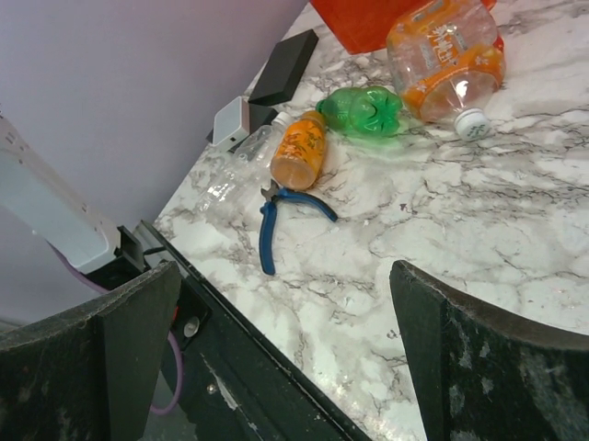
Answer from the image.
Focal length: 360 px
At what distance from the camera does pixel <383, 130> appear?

0.43 m or so.

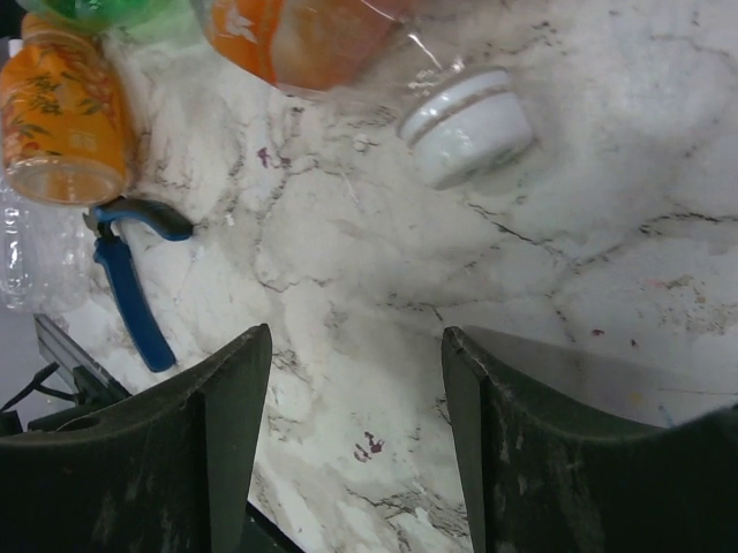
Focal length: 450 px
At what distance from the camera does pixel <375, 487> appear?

0.19 m or so.

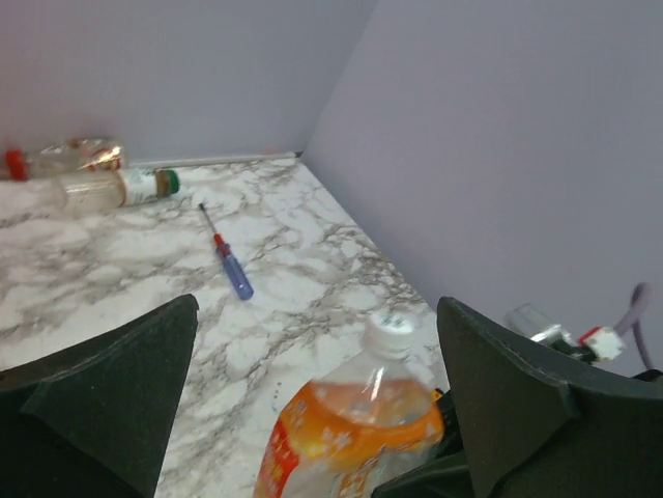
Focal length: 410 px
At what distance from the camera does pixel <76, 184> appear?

0.54 m or so.

